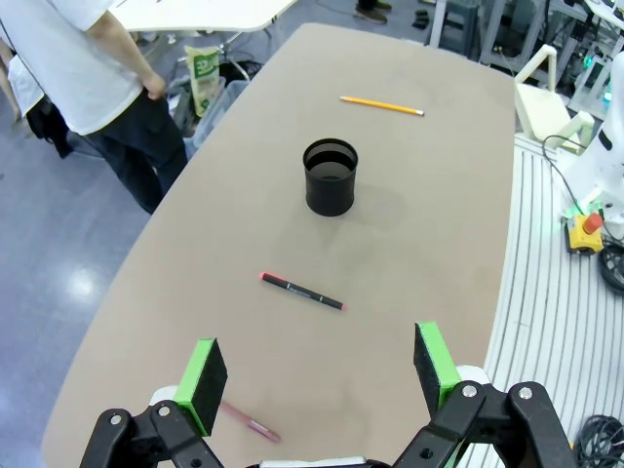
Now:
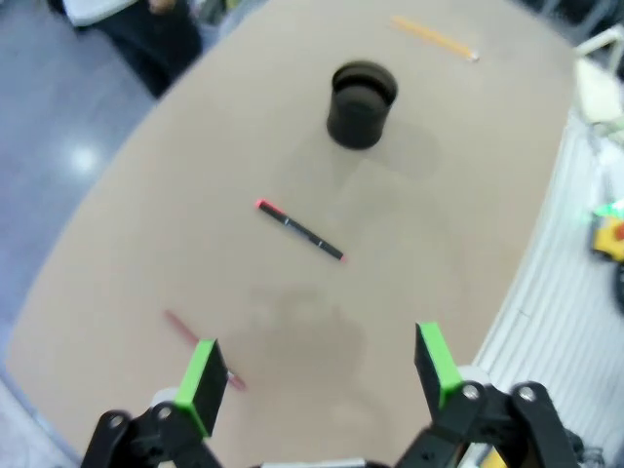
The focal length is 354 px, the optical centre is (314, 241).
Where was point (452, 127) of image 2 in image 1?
[412, 178]
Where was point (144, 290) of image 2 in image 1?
[173, 367]
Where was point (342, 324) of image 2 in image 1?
[354, 363]
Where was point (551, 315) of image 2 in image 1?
[549, 318]
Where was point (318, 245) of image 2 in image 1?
[319, 300]
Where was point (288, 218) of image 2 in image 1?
[289, 283]
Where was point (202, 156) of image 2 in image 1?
[205, 245]
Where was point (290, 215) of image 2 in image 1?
[290, 281]
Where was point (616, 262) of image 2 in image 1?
[596, 253]
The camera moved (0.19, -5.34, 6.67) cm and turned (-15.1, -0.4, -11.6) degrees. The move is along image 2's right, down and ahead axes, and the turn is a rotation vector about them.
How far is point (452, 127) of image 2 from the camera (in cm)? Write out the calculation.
Same point in image 1: (412, 178)
Lens distortion: too large to triangulate
Depth by eye ≈ 50.3 cm
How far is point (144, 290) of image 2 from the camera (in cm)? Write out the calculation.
Same point in image 1: (173, 367)
Lens distortion: too large to triangulate
Depth by eye ≈ 44.1 cm
